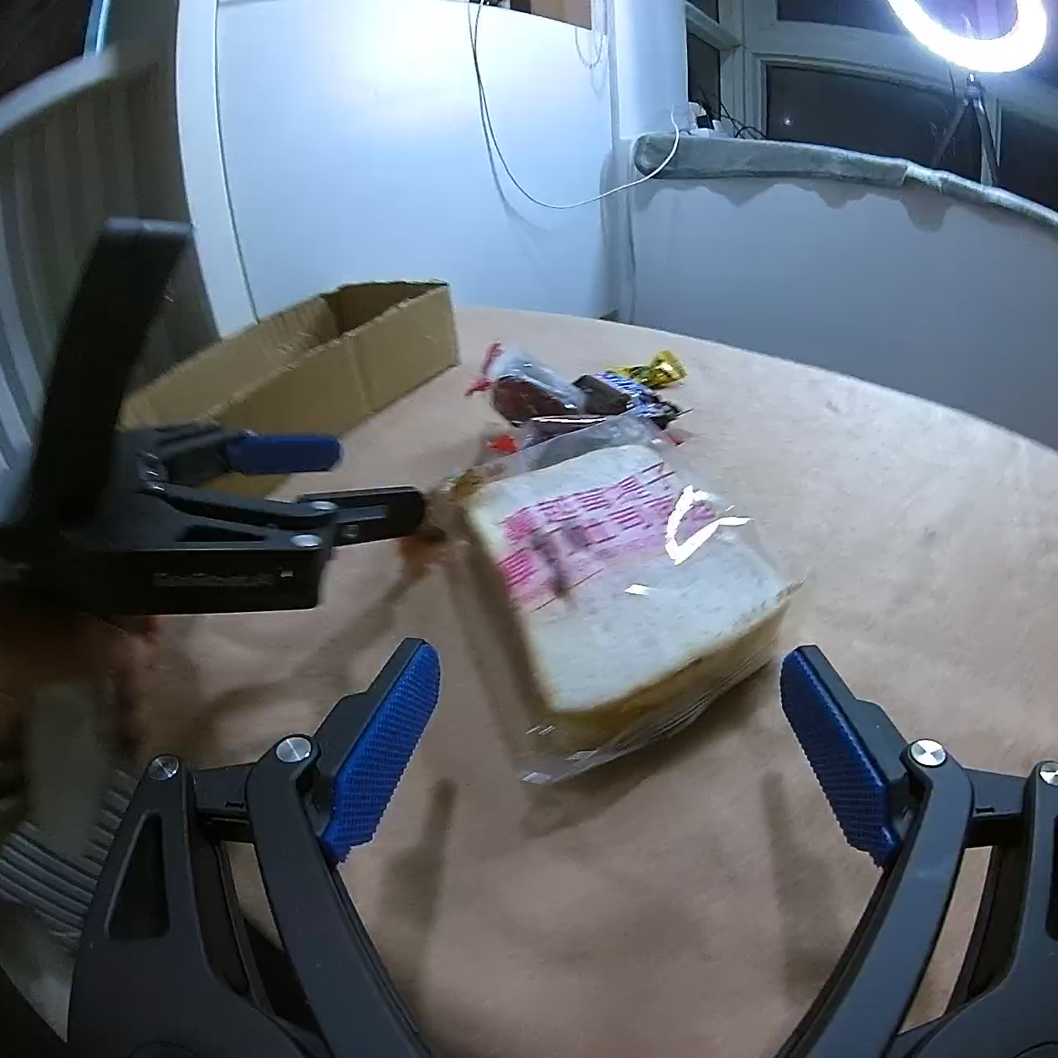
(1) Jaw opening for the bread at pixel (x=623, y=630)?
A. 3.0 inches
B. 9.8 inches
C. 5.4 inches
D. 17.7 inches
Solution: A. 3.0 inches
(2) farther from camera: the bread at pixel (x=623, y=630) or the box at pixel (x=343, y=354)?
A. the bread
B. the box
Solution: B. the box
